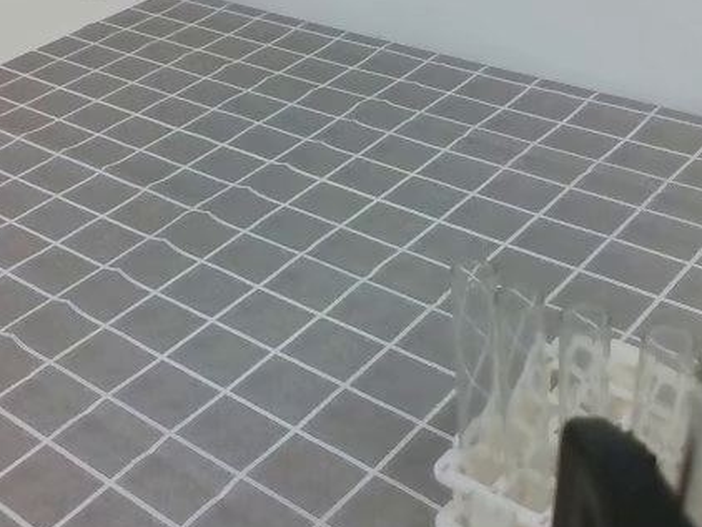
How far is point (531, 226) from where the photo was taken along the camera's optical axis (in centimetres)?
62.7

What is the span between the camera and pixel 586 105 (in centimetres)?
75.8

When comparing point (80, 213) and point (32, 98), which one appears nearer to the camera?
point (80, 213)

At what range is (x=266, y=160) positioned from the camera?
2.337ft

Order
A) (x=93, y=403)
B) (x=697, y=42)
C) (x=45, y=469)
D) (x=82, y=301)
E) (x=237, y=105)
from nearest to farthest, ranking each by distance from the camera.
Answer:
1. (x=45, y=469)
2. (x=93, y=403)
3. (x=82, y=301)
4. (x=697, y=42)
5. (x=237, y=105)

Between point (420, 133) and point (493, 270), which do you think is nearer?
point (493, 270)

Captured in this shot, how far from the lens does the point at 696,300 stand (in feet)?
1.836

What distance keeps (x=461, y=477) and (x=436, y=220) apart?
0.288 metres

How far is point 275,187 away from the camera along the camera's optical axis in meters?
0.680

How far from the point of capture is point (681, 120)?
28.75 inches

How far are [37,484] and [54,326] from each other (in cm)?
12.2

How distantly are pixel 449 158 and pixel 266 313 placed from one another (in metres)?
0.207

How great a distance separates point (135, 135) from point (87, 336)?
0.243 metres

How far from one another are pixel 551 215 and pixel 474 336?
13.7cm

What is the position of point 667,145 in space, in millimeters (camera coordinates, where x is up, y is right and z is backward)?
(80, 214, -703)

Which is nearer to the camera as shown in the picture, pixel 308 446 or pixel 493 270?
pixel 308 446

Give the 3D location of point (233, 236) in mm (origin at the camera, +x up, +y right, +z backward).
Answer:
(17, -73, -629)

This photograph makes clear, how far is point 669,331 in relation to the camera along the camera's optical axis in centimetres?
53.2

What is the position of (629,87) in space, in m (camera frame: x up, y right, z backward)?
(0.129, 0.204, -0.760)

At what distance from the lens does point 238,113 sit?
2.546 ft

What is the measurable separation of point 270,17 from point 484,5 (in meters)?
0.225

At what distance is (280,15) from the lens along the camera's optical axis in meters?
0.939

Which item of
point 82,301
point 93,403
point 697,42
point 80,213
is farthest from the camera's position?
point 697,42
